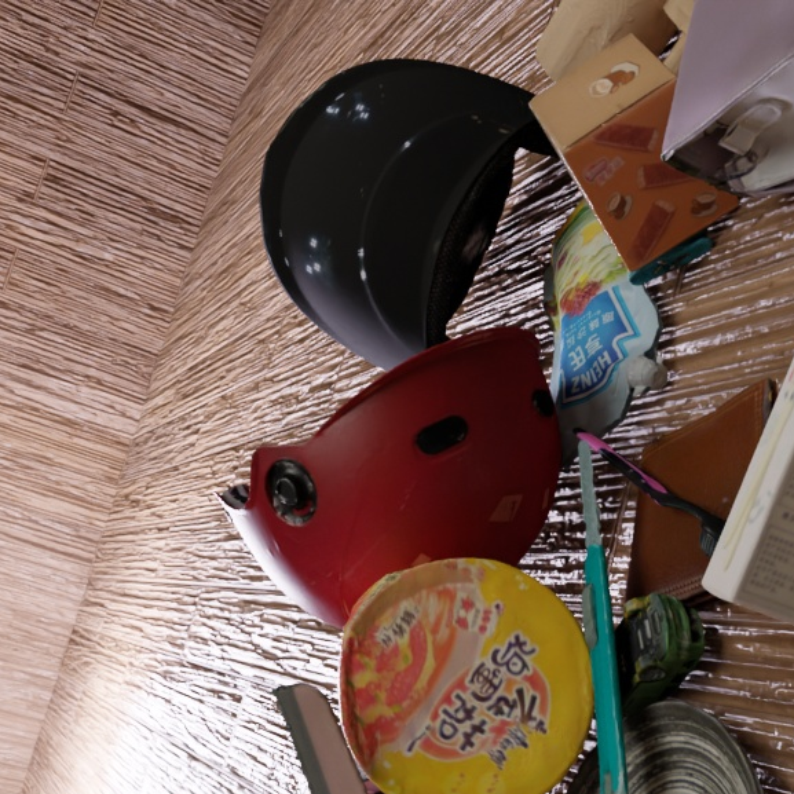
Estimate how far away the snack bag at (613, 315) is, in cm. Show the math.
Edge pixels: (583, 201), (615, 426)
Actual span: about 15.0 cm
Span in pixels = sqrt((615 - 583)^2 + (426 - 201)^2) = 227 px
Focal length: about 1260 px
Depth = focal length * actual span / span in pixels = 1260 * 15.0 / 227 = 83.3 cm
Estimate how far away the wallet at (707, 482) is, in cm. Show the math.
Edge pixels: (767, 378), (686, 601)
Actual span: about 12.3 cm
Span in pixels = sqrt((767 - 686)^2 + (601 - 378)^2) = 237 px
Depth = focal length * actual span / span in pixels = 1260 * 12.3 / 237 = 65.4 cm
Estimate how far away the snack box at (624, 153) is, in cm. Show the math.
Edge pixels: (582, 64), (690, 239)
Actual span: about 12.5 cm
Span in pixels = sqrt((690 - 582)^2 + (239 - 64)^2) = 206 px
Depth = focal length * actual span / span in pixels = 1260 * 12.5 / 206 = 76.5 cm
